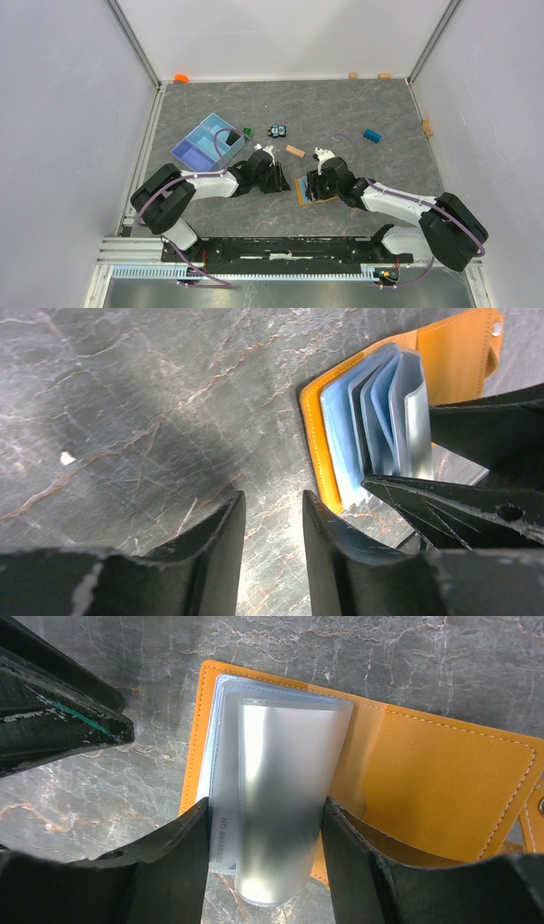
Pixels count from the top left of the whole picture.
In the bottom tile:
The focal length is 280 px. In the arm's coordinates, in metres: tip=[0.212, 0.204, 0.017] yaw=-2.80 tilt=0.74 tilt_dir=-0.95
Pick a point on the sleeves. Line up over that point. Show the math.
Sleeves: at (289, 783)
Going straight down, the gripper lands at: (267, 802)
Error right in the image ≈ 0.016 m
Error up in the image ≈ 0.016 m
Image right, in the arm's axes = (cos(yaw), sin(yaw)) = (cos(-2.80), sin(-2.80)) = (-0.942, -0.335)
Image up, in the arm's axes = (-sin(yaw), cos(yaw)) = (0.335, -0.942)
Move = error right · image right + error up · image up = 0.016 · (-0.942, -0.335) + 0.016 · (0.335, -0.942) = (-0.010, -0.020) m
Goal = tip + move = (0.212, 0.204) + (-0.010, -0.020) = (0.202, 0.184) m
Length of the move = √((-0.010)² + (-0.020)²) = 0.022 m
Lined up before the move (within 0.02 m)? 0.022 ≥ 0.02, so no
